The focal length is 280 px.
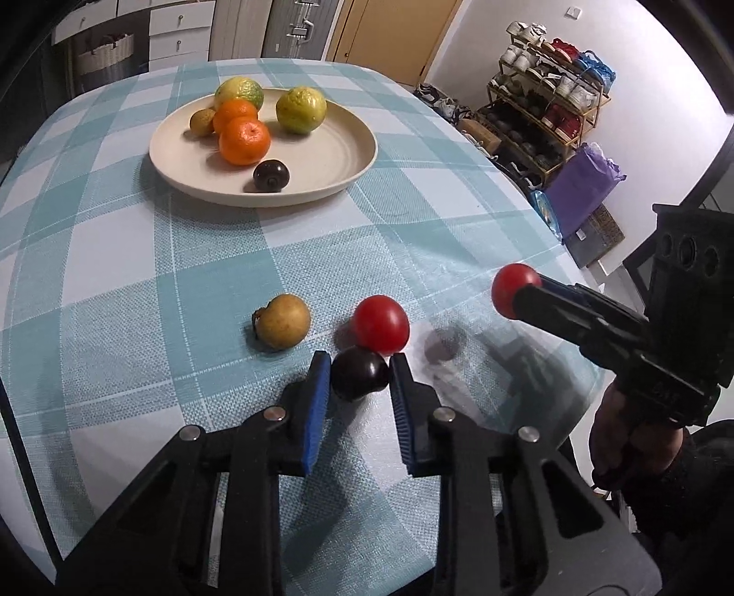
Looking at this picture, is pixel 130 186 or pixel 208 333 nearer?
pixel 208 333

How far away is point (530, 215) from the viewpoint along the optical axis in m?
0.316

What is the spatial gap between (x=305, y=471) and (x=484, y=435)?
53 millimetres

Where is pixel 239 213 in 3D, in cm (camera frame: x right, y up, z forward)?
(-8.3, 5.1, 17.7)

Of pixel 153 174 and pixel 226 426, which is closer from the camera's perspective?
pixel 226 426

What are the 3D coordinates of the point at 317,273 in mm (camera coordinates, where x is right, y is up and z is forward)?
(-26, 9, 171)

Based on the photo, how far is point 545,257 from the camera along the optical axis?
0.272 m

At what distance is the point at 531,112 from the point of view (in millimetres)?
1167

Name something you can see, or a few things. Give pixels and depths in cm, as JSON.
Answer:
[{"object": "small yellow-brown fruit", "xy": [282, 321], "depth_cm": 12.4}, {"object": "dark plum", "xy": [359, 372], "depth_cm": 11.7}, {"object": "cream plate", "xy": [348, 151], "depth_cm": 24.4}, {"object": "shoe rack", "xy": [545, 92], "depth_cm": 108.9}, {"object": "red tomato", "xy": [380, 324], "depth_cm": 13.3}]

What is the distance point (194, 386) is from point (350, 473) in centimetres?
8.7

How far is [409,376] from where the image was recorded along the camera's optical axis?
4.14 inches

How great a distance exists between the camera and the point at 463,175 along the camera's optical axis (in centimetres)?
30.6

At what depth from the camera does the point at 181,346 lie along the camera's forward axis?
12.3cm

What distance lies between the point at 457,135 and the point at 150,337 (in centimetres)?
46.4

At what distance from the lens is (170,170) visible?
0.167 m

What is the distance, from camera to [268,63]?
1.236 feet

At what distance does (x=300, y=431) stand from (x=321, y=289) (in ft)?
0.332

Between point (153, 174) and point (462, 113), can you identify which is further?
point (462, 113)
